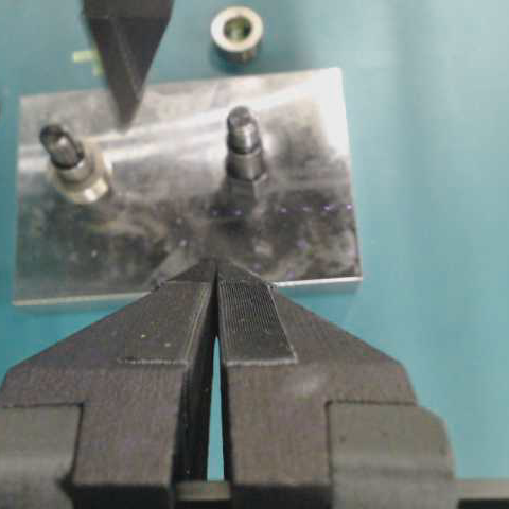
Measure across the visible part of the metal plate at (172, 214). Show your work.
Physical size ≈ 14.7 cm
Edge pixels: (19, 205), (350, 176)
Size in pixels = √((350 - 19)² + (205 - 176)²) = 332 px
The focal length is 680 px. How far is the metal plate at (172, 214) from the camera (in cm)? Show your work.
Depth = focal length · physical size / size in pixels = 680 · 14.7 / 332 = 30.1 cm
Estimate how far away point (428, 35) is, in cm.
33.2
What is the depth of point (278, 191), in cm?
29.3
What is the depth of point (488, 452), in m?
0.279
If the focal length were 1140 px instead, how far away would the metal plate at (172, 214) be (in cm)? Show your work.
Depth = focal length · physical size / size in pixels = 1140 · 14.7 / 332 = 50.5 cm
